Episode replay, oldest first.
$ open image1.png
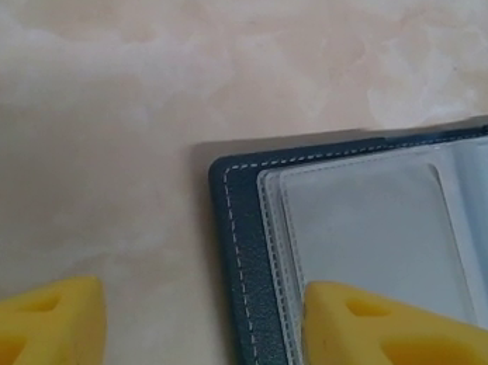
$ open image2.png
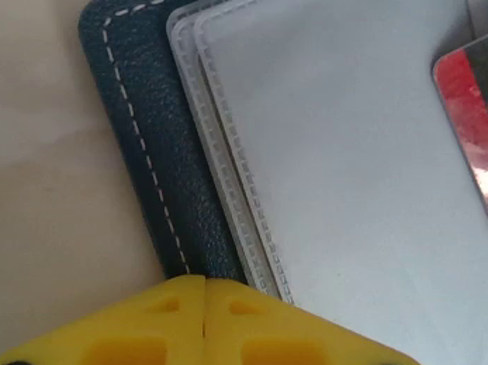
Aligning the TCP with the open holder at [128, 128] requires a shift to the left.
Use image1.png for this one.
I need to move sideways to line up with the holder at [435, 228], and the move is 6.6 cm right.
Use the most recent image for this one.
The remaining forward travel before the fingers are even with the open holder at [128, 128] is 0.8 cm.
